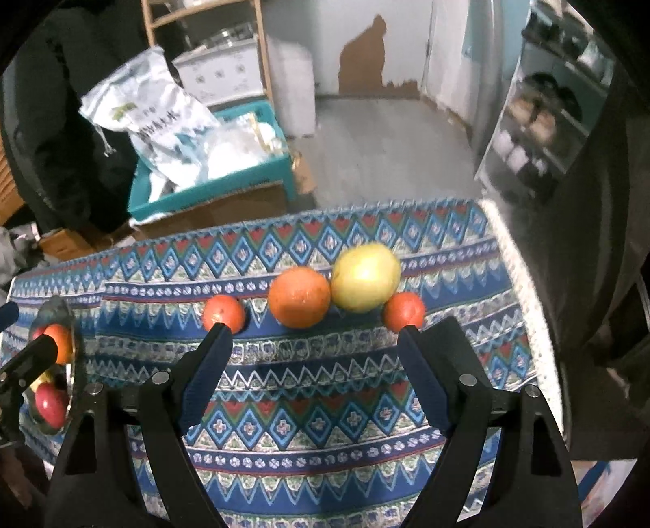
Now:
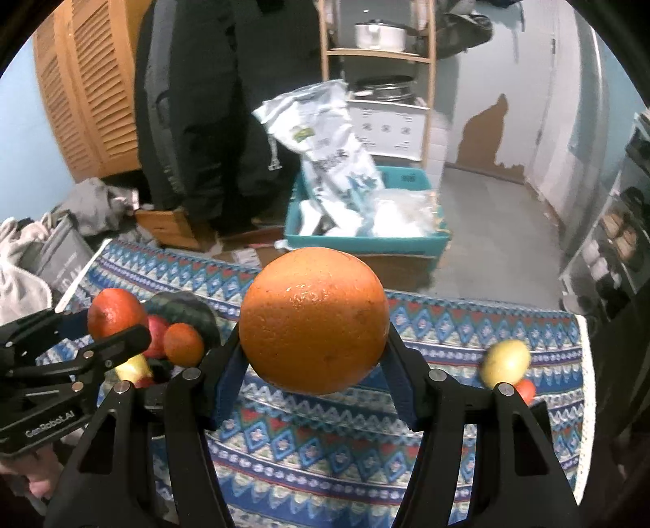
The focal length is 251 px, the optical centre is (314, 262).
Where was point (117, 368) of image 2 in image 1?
[32, 385]
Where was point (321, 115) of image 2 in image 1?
[142, 86]
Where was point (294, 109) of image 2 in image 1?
[112, 92]
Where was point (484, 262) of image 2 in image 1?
[379, 179]
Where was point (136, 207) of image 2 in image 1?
[38, 238]
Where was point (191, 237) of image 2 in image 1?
[89, 247]
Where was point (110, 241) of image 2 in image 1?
[15, 278]
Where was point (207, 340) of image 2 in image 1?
[78, 333]
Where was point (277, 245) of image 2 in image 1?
[130, 222]
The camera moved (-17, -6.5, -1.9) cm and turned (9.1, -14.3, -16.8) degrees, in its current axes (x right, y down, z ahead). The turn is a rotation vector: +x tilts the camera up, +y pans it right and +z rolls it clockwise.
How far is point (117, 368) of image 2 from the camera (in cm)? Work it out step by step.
Match in image 1: (32, 385)
Lens distortion: too large to triangulate
Depth by eye ≈ 27.3 cm
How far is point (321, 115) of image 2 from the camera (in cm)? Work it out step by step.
Match in image 1: (142, 86)
Lens distortion: too large to triangulate
Depth by eye ≈ 49.5 cm
